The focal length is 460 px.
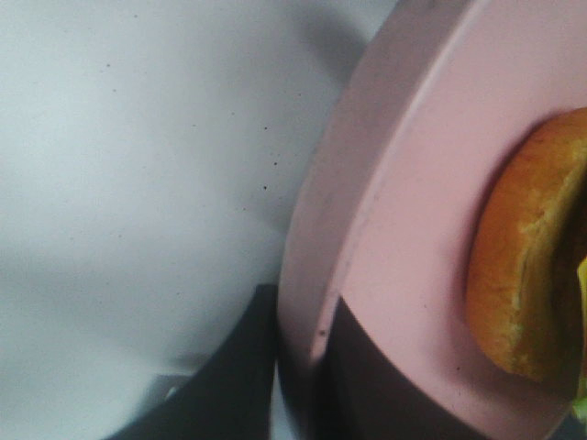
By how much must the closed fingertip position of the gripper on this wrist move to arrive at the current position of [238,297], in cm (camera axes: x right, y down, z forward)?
(-3.2, 2.2, 13.9)

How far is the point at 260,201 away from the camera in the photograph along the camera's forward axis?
0.810ft

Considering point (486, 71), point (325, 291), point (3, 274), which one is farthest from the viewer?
point (3, 274)

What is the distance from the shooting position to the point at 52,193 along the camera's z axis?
17.4 cm

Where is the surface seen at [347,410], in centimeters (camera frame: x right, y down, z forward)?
(0.8, 3.1, 6.8)

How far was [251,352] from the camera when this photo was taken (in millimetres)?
85

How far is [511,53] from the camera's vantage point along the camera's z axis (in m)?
0.12

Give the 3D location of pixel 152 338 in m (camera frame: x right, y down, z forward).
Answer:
(-0.070, 0.067, 0.230)

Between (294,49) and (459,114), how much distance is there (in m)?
0.13

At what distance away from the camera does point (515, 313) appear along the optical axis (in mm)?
138

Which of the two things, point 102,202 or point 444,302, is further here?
point 102,202

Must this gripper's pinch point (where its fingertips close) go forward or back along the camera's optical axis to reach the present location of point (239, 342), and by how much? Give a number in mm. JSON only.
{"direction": "back", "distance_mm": 32}

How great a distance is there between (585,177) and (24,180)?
18.7 centimetres

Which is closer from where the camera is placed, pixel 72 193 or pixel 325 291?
pixel 325 291

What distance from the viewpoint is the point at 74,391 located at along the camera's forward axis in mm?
210

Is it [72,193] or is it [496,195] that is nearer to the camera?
[496,195]

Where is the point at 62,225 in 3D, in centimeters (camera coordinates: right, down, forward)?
(-9.0, 0.9, 18.1)

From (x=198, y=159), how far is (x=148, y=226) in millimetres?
38

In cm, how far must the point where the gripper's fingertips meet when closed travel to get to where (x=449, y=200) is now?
5.9

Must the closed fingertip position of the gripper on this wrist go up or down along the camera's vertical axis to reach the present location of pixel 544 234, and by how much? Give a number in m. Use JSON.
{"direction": "up", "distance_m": 0.022}

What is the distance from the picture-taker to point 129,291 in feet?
0.69

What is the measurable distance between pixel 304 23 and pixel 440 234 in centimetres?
13.8

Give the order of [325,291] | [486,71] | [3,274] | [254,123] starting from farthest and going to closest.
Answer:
[254,123] → [3,274] → [486,71] → [325,291]

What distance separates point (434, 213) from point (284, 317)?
2.46 inches

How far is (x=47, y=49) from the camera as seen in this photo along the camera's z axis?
0.516 ft

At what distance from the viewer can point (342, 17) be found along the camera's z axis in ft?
0.80

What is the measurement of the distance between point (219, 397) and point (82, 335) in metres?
0.16
